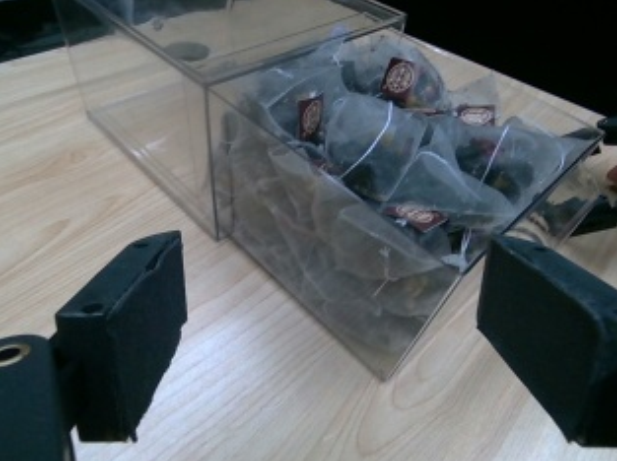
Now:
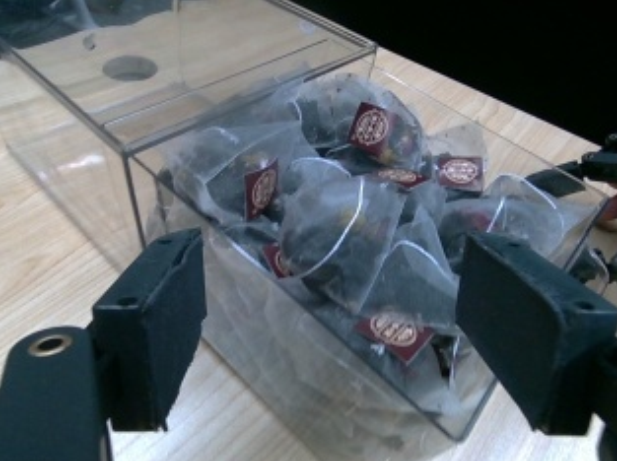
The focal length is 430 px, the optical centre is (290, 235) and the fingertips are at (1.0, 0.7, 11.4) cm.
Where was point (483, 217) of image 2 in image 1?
[491, 142]
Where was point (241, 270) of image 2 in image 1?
[294, 172]
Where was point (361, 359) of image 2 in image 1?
[389, 223]
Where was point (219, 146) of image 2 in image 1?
[277, 83]
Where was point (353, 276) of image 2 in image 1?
[383, 176]
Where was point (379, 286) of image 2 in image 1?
[403, 186]
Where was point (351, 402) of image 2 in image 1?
[382, 279]
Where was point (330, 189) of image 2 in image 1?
[364, 114]
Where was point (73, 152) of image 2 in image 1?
[149, 111]
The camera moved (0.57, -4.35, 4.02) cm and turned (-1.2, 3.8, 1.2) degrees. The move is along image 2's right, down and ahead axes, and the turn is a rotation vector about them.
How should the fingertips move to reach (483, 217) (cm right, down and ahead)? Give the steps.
In image 1: (491, 142)
Lens distortion: small
Without the rotation = (491, 142) rotated by (1.2, -3.8, -1.2) degrees = (456, 131)
Disparity in y = 131 − 217 = -86 px
Pixels from centre = 131 − 235 = -104 px
Depth = (focal length × move down − pixels from centre × move ahead) / disparity = (430 × (-4.35) − (-104) × 4.02) / (-86) = (-1870.5 − (-418.08)) / (-86) = -1452.42 / (-86) = 16.9 cm
Right of the camera = (x − centre x) × depth / focal length = (483 − 290) × 16.9 / 430 = 7.6 cm
Down from the camera = (y − centre y) × depth / focal length = (217 − 235) × 16.9 / 430 = -0.7 cm
From the fingertips = (right, down, depth) − fingertips = (7.6, -0.7, 16.9) − (1.0, 0.7, 11.4) = (6.6, -1.4, 5.5) cm
Is that point where the fingertips would close? no
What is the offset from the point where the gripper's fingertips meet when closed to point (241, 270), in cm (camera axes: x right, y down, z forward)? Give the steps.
In image 1: (294, 172)
Lens distortion: small
Without the rotation = (294, 172) rotated by (1.2, -3.8, -1.2) degrees = (264, 163)
Disparity in y = 163 − 270 = -107 px
Pixels from centre = 163 − 235 = -72 px
Depth = (focal length × move down − pixels from centre × move ahead) / disparity = (430 × (-4.35) − (-72) × 4.02) / (-107) = (-1870.5 − (-289.44)) / (-107) = -1581.06 / (-107) = 14.8 cm
Right of the camera = (x − centre x) × depth / focal length = (241 − 290) × 14.8 / 430 = -1.7 cm
Down from the camera = (y − centre y) × depth / focal length = (270 − 235) × 14.8 / 430 = 1.2 cm
From the fingertips = (right, down, depth) − fingertips = (-1.7, 1.2, 14.8) − (1.0, 0.7, 11.4) = (-2.7, 0.5, 3.4) cm
Is that point where the fingertips would close? no
